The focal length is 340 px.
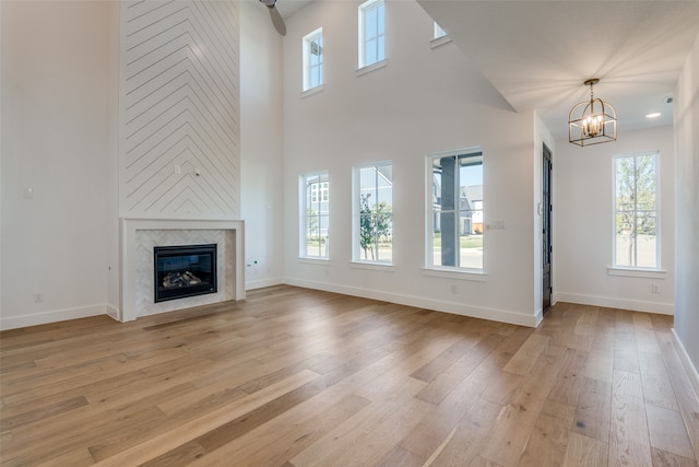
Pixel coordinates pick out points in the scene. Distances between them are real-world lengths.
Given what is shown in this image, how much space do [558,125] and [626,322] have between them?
8.61 ft

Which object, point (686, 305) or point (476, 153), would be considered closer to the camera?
point (686, 305)

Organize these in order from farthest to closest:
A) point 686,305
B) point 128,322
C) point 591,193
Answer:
point 591,193, point 128,322, point 686,305

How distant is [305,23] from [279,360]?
6159 mm

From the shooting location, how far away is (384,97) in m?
5.20

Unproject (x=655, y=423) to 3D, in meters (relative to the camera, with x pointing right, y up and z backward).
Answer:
(1.83, -1.13, -2.01)

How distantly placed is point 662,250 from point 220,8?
7.22m

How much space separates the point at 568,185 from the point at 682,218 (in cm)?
233

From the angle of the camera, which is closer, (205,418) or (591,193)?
(205,418)

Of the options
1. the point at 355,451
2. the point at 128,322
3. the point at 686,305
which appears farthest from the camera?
the point at 128,322

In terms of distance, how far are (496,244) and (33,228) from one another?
5.60 m

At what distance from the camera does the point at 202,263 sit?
515cm

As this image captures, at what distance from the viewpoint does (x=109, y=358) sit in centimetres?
303

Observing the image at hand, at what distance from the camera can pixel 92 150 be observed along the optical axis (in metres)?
4.46

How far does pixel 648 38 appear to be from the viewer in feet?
7.85

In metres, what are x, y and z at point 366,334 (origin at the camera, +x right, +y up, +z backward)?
(0.18, -1.09, -3.67)

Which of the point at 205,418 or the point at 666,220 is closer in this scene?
the point at 205,418

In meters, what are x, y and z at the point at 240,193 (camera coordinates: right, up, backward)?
(-1.88, 0.70, -5.83)

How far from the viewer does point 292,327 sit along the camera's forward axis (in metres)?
3.91

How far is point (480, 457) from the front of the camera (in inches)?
67.2

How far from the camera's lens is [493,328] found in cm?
386

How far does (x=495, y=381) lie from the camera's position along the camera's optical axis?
255 cm

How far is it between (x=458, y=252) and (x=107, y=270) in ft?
15.7
